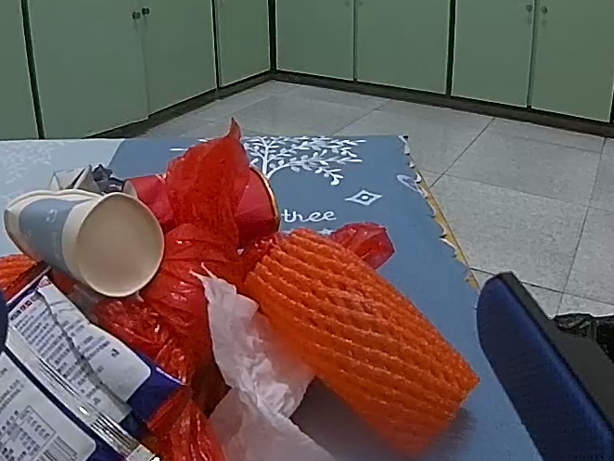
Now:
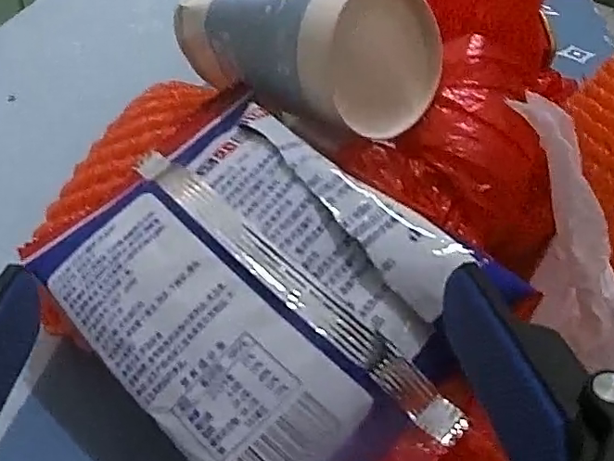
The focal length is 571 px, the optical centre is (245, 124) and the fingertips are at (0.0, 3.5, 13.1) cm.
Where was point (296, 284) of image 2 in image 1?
[54, 381]
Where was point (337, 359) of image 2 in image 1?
[75, 421]
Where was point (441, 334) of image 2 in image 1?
[133, 409]
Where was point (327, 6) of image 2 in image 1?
[76, 220]
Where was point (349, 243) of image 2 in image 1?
[82, 358]
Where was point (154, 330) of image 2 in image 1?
out of view
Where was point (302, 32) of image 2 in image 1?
[64, 235]
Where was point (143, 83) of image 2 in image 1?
out of view
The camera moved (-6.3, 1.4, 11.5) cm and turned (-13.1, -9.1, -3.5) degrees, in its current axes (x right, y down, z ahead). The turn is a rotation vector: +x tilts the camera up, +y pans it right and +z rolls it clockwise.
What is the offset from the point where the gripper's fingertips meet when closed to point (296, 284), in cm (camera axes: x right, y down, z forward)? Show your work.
Match in image 1: (54, 381)
Lens distortion: too large to triangulate
Estimated depth ≈ 13.6 cm
Right of the camera = (x - centre x) * depth / focal length = (296 - 245) * 13.6 / 571 = 1.2 cm
Down from the camera = (y - centre y) * depth / focal length = (284 - 124) * 13.6 / 571 = 3.8 cm
From the fingertips = (right, down, depth) - fingertips = (1.2, 3.8, 13.6) - (0.0, 3.5, 13.1) = (1.2, 0.3, 0.5) cm
Between the fingers? yes
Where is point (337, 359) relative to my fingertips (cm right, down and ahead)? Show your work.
Match in image 1: (75, 421)
Lens distortion: too large to triangulate
Estimated depth ≈ 12.4 cm
Right of the camera ≈ 2.1 cm
Down from the camera ≈ 5.5 cm
From the fingertips = (right, down, depth) - fingertips = (2.1, 5.5, 12.4) - (0.0, 3.5, 13.1) = (2.1, 2.0, -0.7) cm
Between the fingers? maybe
